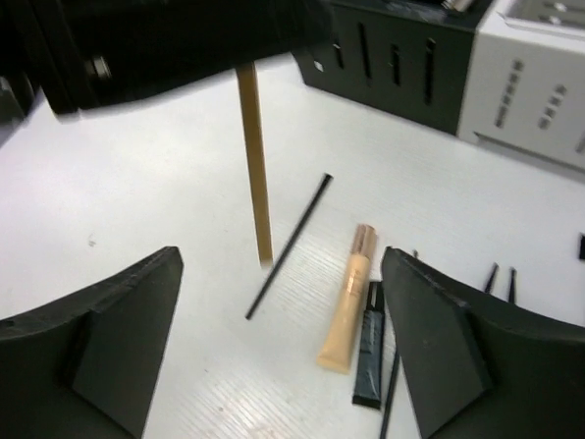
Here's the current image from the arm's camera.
If you crop this photo from the top edge downward, is the small black tube at 369,346 the last of the two to be cut away, compared with the thin black pencil at 294,235?
=> Yes
Suppose the image is mirrored top-to-bottom; is the beige tube at 349,301 then positioned higher in it than the thin black pencil at 294,235?
=> Yes
